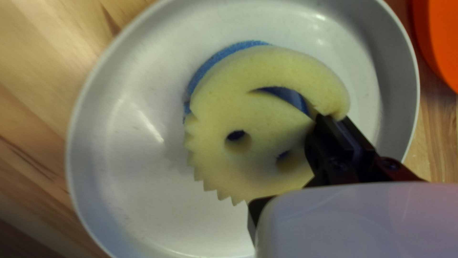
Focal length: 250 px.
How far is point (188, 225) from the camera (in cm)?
20.9
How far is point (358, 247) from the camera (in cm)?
6.2
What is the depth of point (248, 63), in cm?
12.6
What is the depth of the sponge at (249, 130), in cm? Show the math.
Real span: about 9.5 cm
Opposite edges: (216, 192), (294, 50)
Span in the image = sqrt((294 - 216)^2 + (192 - 50)^2) = 162 px
Depth = focal length * real span / span in the image = 250 * 9.5 / 162 = 14.7 cm
